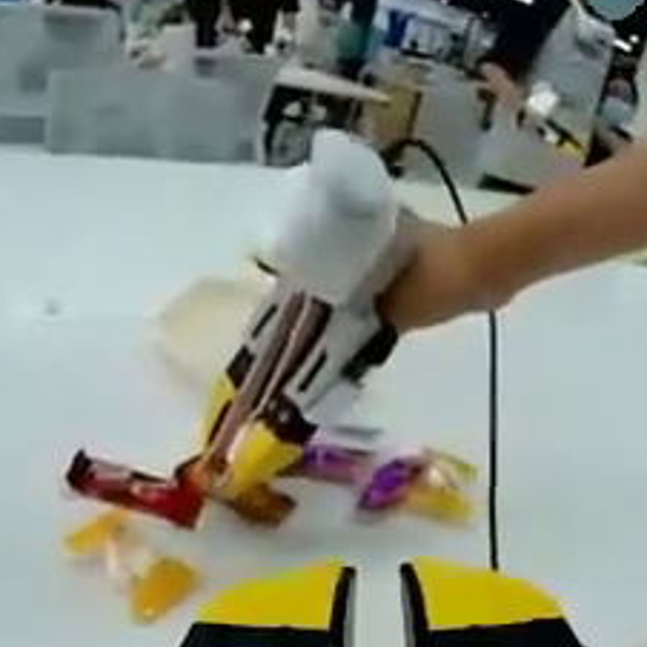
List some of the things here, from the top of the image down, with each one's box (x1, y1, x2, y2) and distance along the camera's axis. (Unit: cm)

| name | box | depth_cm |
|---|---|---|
| white office chair | [192, 49, 286, 160] | 242.8 |
| white office chair | [46, 66, 243, 163] | 113.8 |
| purple candy packet | [286, 441, 378, 487] | 45.6 |
| red candy bar | [66, 452, 206, 530] | 37.7 |
| purple candy packet | [358, 455, 427, 512] | 43.7 |

